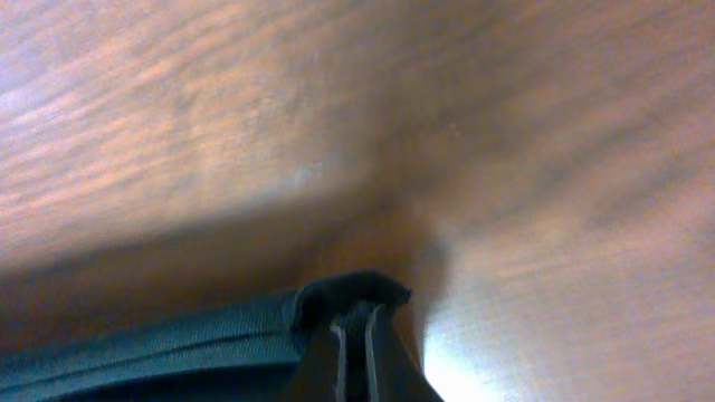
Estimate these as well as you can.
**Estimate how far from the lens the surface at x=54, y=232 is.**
The depth is 16.4 cm.

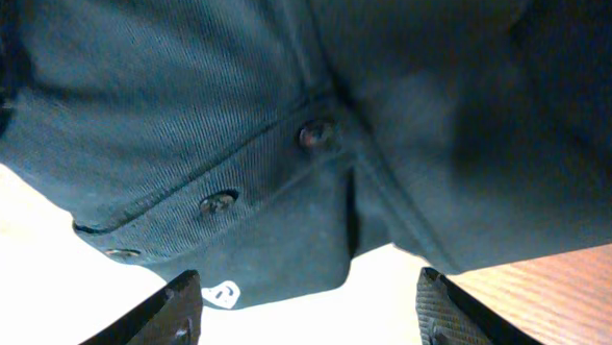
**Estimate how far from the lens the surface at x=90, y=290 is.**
The depth is 21.9 cm.

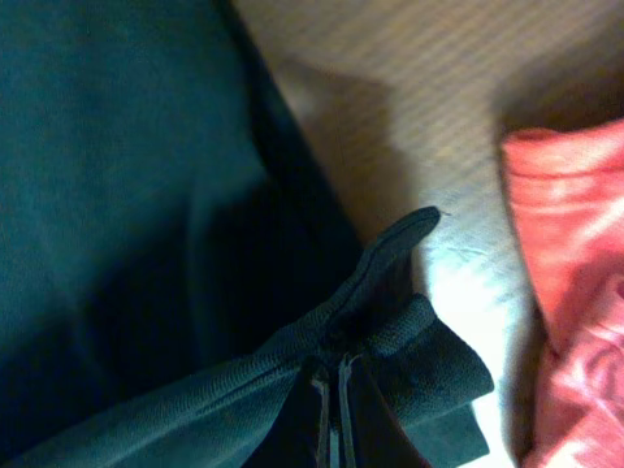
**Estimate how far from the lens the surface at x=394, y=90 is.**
The depth is 13.9 cm.

